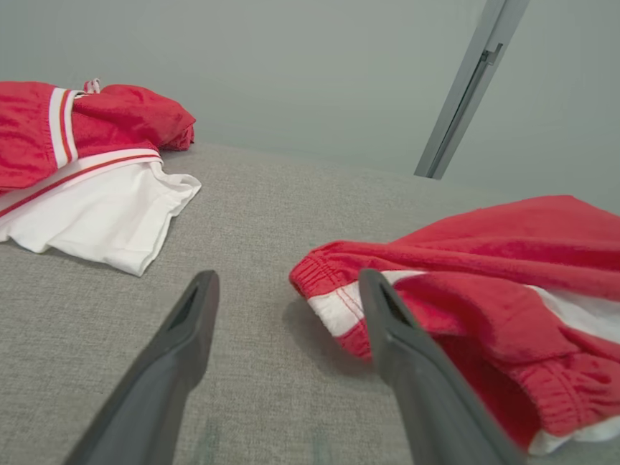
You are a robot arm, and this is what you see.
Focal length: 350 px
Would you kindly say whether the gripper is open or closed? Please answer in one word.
Open
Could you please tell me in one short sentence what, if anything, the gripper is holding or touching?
The gripper's right finger appears to be at or just over the red and white fabric, but nothing is clearly gripped between the fingers.
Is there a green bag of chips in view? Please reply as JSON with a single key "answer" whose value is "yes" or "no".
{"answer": "no"}
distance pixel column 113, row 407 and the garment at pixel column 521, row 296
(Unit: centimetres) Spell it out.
seventeen centimetres
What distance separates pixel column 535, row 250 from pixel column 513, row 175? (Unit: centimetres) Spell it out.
sixty-six centimetres
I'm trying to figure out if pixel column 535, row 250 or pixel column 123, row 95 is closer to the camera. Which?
pixel column 535, row 250
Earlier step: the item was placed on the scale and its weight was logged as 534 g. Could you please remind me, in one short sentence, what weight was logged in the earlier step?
The weight logged earlier was 534 g.
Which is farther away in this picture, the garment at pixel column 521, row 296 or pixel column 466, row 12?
pixel column 466, row 12
